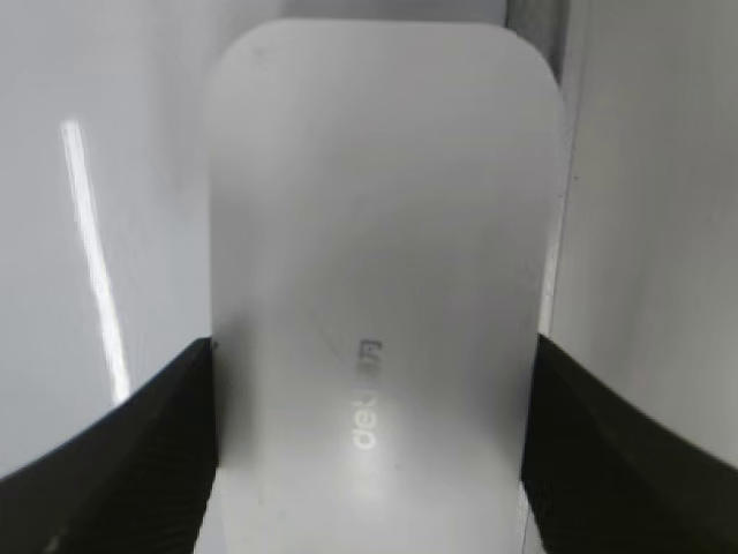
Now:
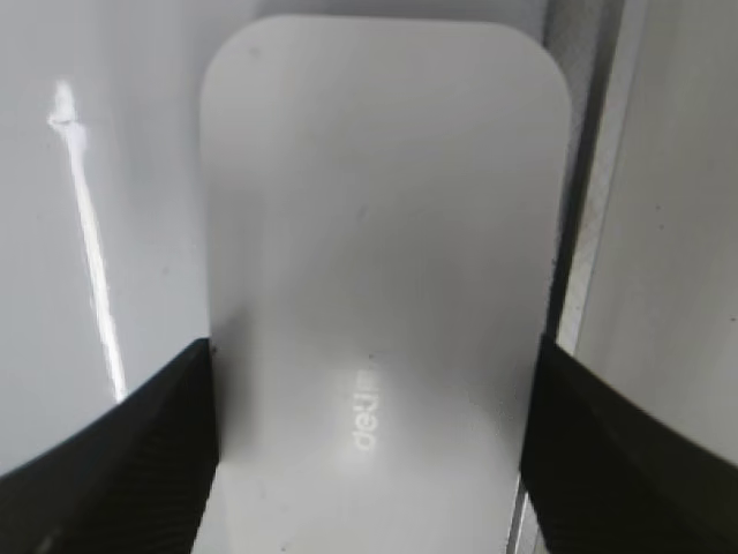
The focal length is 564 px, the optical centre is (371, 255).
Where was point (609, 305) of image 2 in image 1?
[588, 217]
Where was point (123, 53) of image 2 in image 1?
out of view
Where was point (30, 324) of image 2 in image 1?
[42, 259]
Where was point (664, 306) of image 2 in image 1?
[640, 215]
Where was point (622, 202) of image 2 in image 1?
[594, 113]
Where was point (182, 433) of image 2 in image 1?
on the gripper
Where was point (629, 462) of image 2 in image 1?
on the gripper
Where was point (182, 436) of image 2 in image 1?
on the gripper
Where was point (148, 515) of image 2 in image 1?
on the gripper
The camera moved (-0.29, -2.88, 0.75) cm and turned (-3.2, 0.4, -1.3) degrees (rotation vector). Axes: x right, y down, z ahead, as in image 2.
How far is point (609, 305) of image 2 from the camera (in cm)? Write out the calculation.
In image 1: (588, 217)
Lens distortion: small
Without the rotation = (588, 217) rotated by (3.2, -0.4, 1.3) degrees = (586, 190)
Shift in y = 190 − 305 = -115 px
Pixels from centre = 190 − 255 = -65 px
Depth = (focal length × move down − pixels from centre × move ahead) / shift = (564 × (-2.88) − (-65) × 0.75) / (-115) = (-1624.32 − (-48.75)) / (-115) = -1575.57 / (-115) = 13.7 cm
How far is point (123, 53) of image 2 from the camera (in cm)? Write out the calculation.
In image 1: out of view, so can't triangulate
Depth by eye ≈ 12.3 cm
